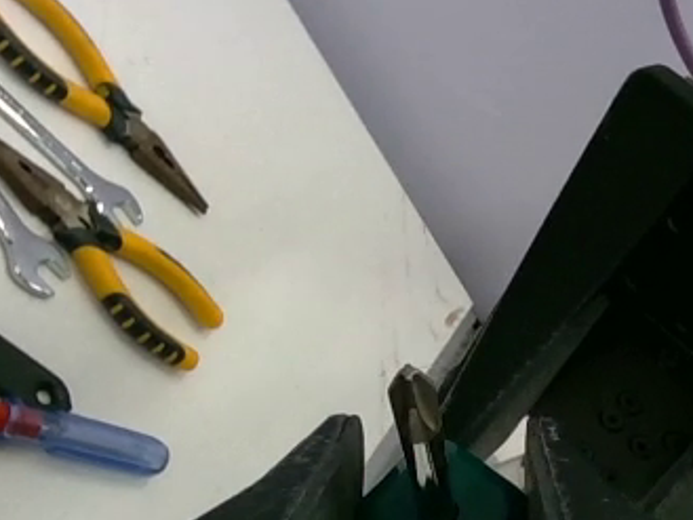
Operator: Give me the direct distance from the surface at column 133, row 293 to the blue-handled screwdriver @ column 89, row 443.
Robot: 10.4 cm.
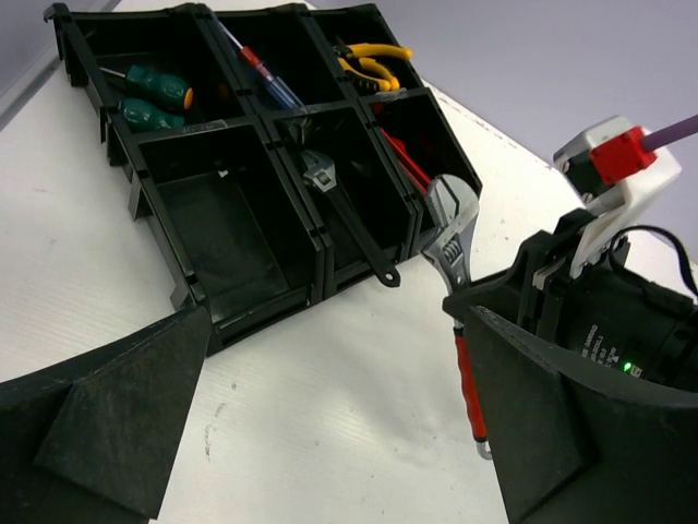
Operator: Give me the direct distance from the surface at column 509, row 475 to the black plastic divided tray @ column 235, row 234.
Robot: 35.9 cm.
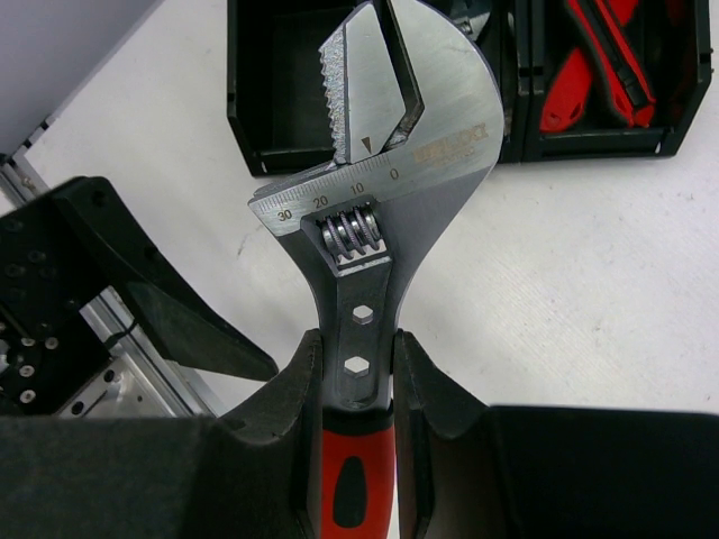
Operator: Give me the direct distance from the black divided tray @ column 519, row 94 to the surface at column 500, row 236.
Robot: 12.3 cm.
